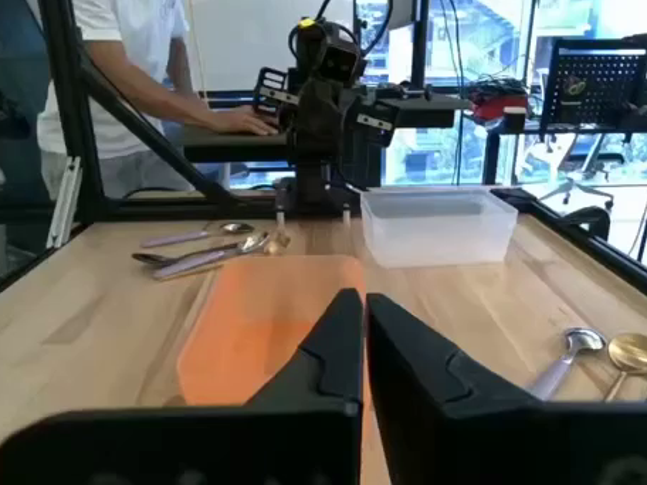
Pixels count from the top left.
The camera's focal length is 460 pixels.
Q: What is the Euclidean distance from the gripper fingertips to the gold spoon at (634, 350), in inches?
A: 15.1 inches
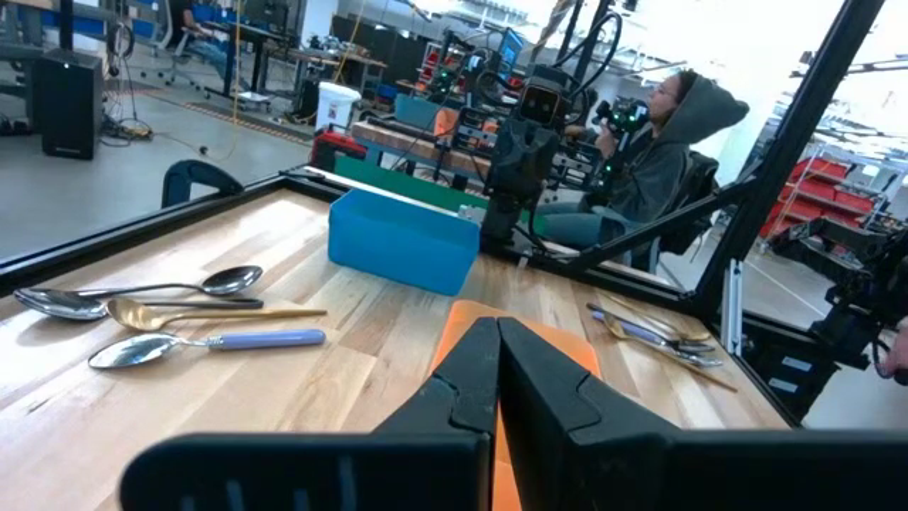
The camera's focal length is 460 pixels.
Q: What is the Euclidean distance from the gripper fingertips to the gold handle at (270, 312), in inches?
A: 14.2 inches
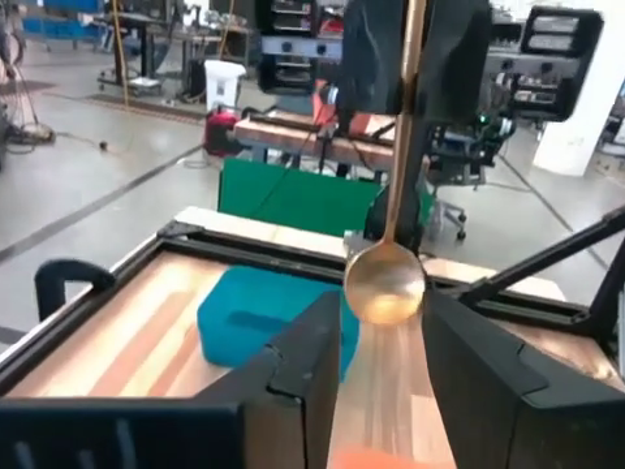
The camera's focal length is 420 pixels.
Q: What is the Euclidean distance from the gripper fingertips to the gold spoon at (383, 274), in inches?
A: 3.5 inches
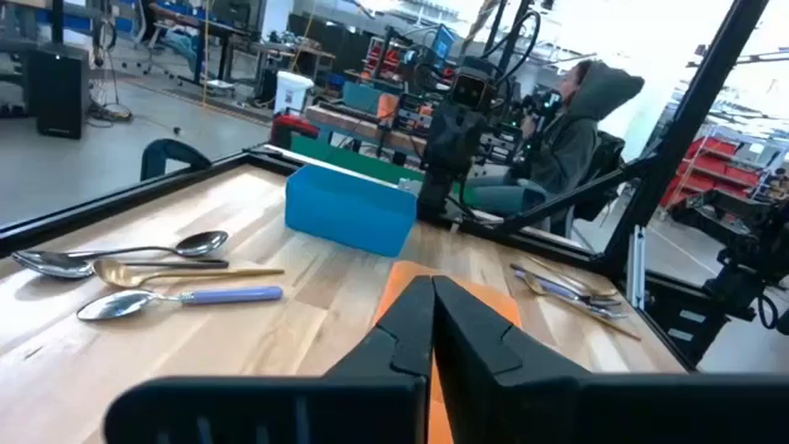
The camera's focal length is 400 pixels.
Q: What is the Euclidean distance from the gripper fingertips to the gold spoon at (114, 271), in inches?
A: 13.9 inches
